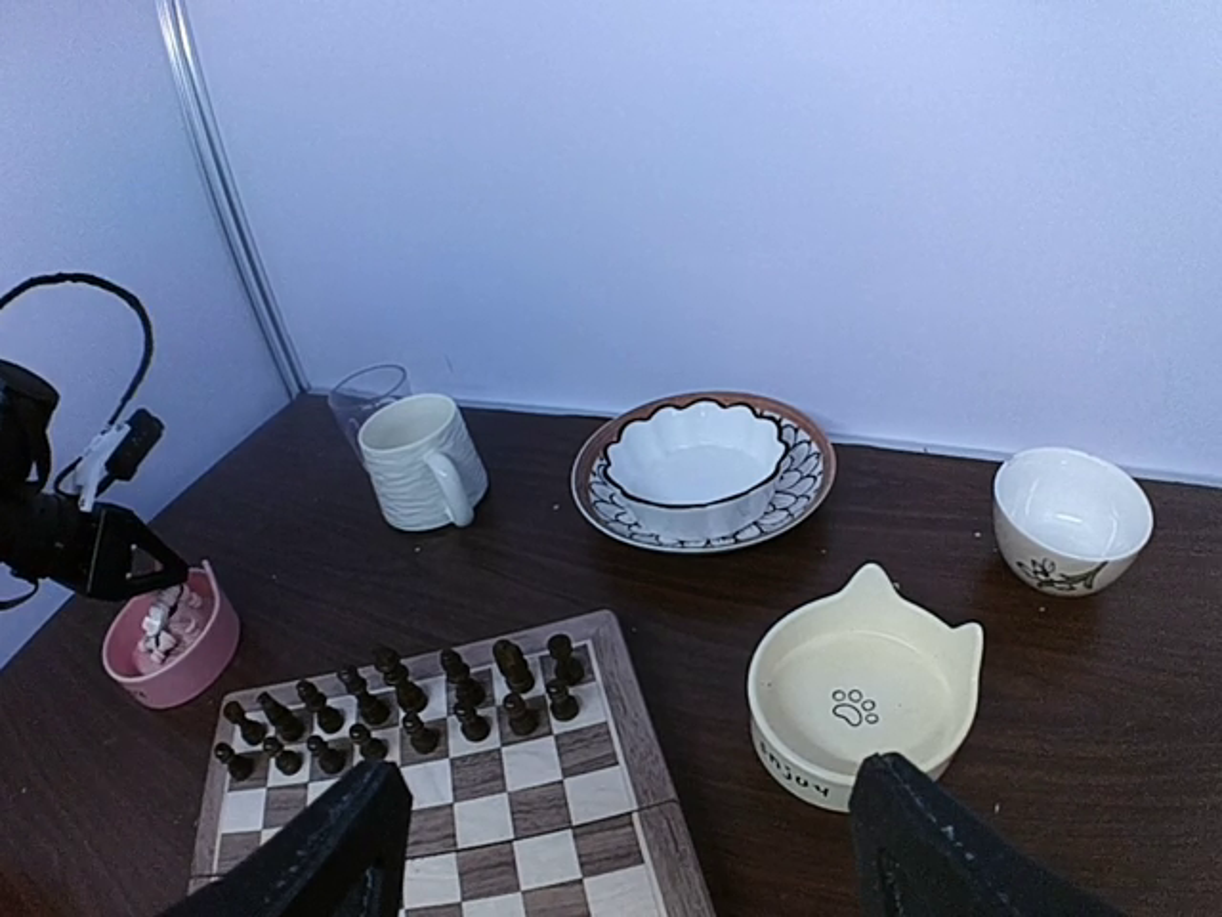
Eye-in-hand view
Prompt: How much is the width of the small cup near [422, 459]?
Response: Roughly 9.2 cm

Prompt: what depth is the pink bowl at
Response: Roughly 40.7 cm

Prompt: How much distance separates the camera from the board?
Response: Roughly 29.0 cm

